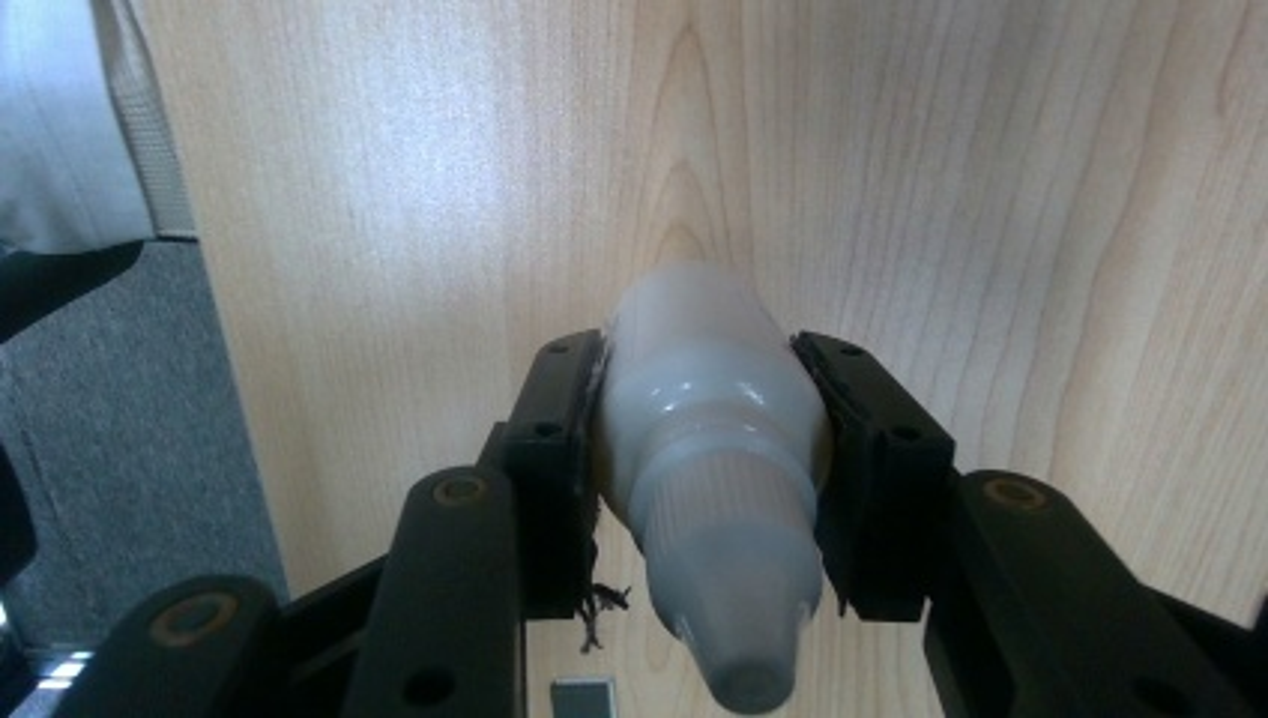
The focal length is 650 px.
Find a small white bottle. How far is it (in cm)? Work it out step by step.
Location: (713, 450)
Opposite edges: (605, 487), (817, 487)
Size in pixels = 817 - 605 = 212 px
Actual size ≈ 2.6 cm
Distance from the camera = focal length · actual size / size in pixels = 650 · 2.6 / 212 = 8.0 cm
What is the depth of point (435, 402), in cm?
18.6
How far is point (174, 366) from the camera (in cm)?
82.8
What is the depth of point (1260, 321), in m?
0.176
